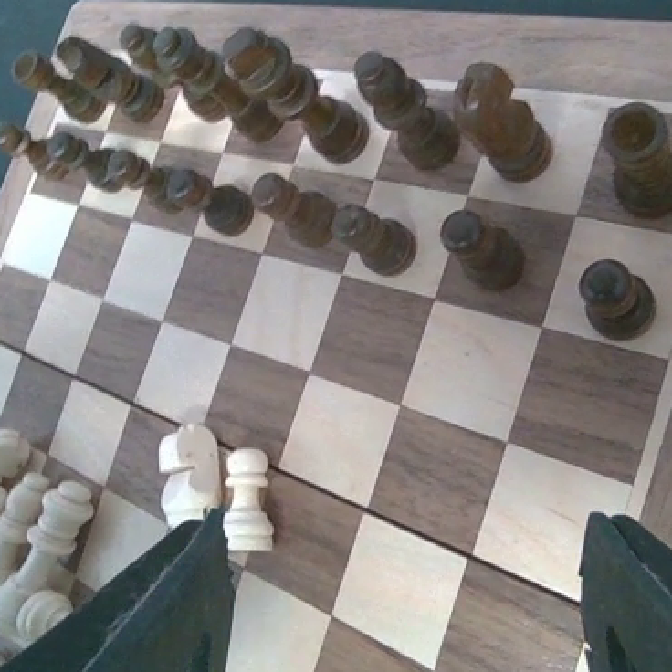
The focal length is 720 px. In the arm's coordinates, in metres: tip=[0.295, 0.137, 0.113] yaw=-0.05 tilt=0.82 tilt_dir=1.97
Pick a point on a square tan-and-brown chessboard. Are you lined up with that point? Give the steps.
Square tan-and-brown chessboard: pixel (448, 424)
Going straight down, the gripper lands at: (551, 532)
Offset right in the image ≈ -0.025 m
Offset up in the image ≈ 0.026 m
Image right, in the arm's axes = (cos(yaw), sin(yaw)) = (cos(-0.05), sin(-0.05)) = (0.999, -0.050)
Image up, in the arm's axes = (-sin(yaw), cos(yaw)) = (0.050, 0.999)
Move = offset right × image right + offset up × image up = -0.025 × (0.999, -0.050) + 0.026 × (0.050, 0.999) = (-0.024, 0.027) m
Goal = tip + move = (0.295, 0.137) + (-0.024, 0.027) = (0.271, 0.164) m
Distance to move = √((-0.024)² + 0.027²) = 0.036 m
Lined up (within 0.02 m)? 0.036 ≥ 0.02, so no
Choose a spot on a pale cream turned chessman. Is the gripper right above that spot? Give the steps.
Pale cream turned chessman: pixel (0, 451)
Going straight down, the gripper lands at: (551, 532)
Offset right in the image ≈ -0.181 m
Offset up in the image ≈ 0.023 m
Image right, in the arm's axes = (cos(yaw), sin(yaw)) = (cos(-0.05), sin(-0.05)) = (0.999, -0.050)
Image up, in the arm's axes = (-sin(yaw), cos(yaw)) = (0.050, 0.999)
Move = offset right × image right + offset up × image up = -0.181 × (0.999, -0.050) + 0.023 × (0.050, 0.999) = (-0.180, 0.032) m
Goal = tip + move = (0.295, 0.137) + (-0.180, 0.032) = (0.115, 0.169) m
Distance to move = √((-0.180)² + 0.032²) = 0.183 m
Lined up (within 0.02 m)? 0.183 ≥ 0.02, so no
